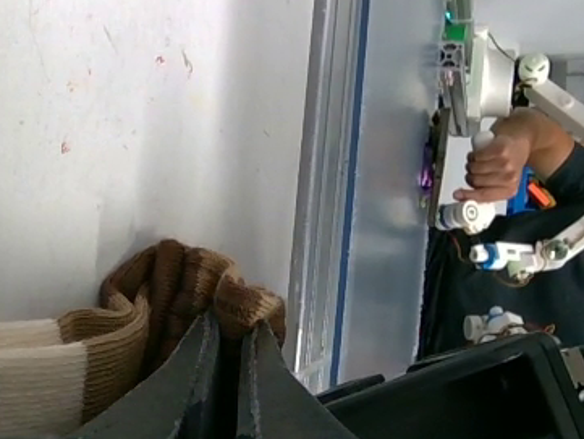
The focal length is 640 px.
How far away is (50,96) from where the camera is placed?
0.117 meters

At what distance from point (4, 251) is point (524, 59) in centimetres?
105.8

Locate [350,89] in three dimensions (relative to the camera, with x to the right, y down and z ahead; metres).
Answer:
(0.031, -0.068, 0.342)

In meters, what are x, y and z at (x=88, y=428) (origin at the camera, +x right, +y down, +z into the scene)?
(-0.027, 0.027, 0.080)

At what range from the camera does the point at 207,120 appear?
0.184m

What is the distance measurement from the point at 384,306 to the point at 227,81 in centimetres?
33.8

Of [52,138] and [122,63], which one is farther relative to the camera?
[122,63]

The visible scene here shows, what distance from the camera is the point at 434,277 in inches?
47.26

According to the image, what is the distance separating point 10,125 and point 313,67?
0.619 feet

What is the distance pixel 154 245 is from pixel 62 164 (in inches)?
1.43

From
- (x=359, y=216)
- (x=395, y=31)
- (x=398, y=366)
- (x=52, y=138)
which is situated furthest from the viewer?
(x=398, y=366)

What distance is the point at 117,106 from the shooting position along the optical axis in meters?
0.139

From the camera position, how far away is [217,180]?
7.59 inches

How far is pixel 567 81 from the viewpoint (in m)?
2.396

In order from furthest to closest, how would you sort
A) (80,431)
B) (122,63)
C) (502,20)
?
1. (502,20)
2. (122,63)
3. (80,431)

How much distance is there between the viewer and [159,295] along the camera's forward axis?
0.141 m

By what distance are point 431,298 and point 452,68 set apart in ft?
1.731

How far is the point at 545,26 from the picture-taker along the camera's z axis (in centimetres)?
204.5

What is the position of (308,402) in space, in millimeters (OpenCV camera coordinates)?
(2, 27, 92)

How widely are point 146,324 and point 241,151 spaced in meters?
0.091

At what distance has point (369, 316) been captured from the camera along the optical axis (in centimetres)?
43.6

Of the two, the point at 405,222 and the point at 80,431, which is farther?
the point at 405,222

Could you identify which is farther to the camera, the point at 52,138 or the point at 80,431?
the point at 52,138
